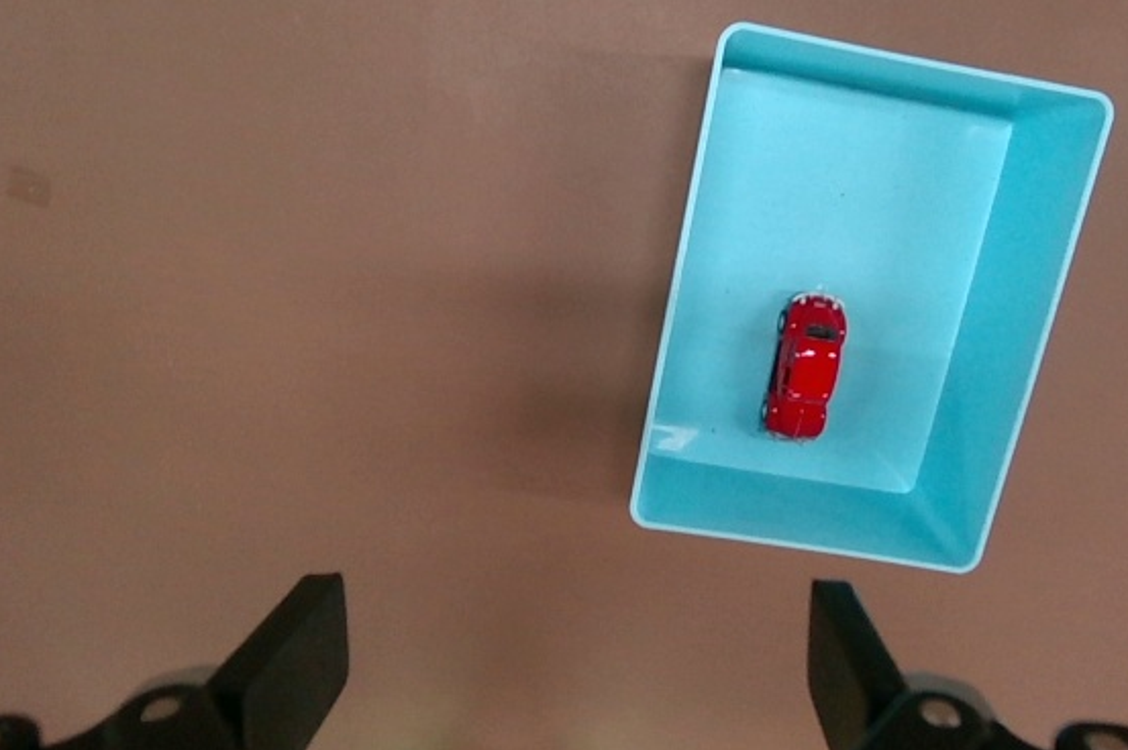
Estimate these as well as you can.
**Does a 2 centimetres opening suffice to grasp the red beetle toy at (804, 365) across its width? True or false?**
false

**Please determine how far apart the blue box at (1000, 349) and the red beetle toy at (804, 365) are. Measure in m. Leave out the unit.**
0.133

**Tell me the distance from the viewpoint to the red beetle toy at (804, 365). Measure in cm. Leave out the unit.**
55.8

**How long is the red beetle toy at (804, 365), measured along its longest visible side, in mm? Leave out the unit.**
107

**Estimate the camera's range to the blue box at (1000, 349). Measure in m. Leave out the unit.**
0.539

